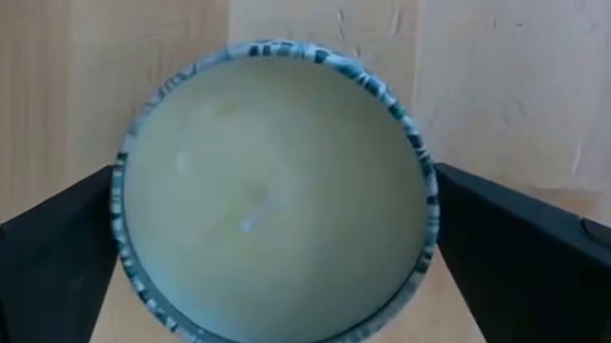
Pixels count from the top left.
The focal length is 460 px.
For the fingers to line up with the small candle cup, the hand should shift 0.4 cm left.
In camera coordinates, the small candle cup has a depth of 9.5 cm.
